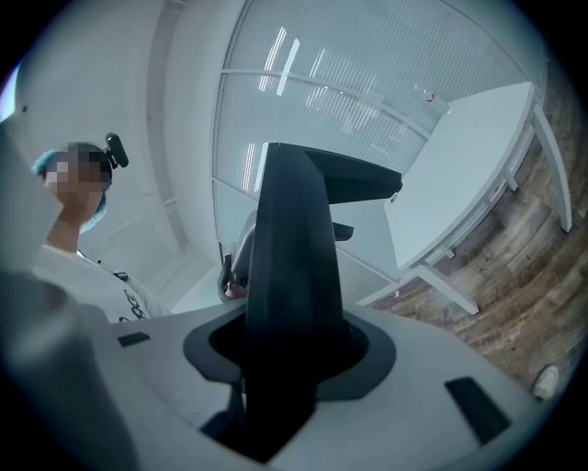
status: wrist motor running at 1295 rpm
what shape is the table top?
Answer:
roughly rectangular
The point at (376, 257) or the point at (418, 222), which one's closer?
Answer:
The point at (418, 222).
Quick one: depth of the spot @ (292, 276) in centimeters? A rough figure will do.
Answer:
7 cm.
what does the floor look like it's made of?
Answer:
wood or wood-look planks
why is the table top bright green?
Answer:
the table top isn't green, it's white.
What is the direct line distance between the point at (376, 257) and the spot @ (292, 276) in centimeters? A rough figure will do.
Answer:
127 cm.
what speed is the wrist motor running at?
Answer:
the wrist motor is running at 1295 rpm.
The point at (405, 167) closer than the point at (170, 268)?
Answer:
Yes.
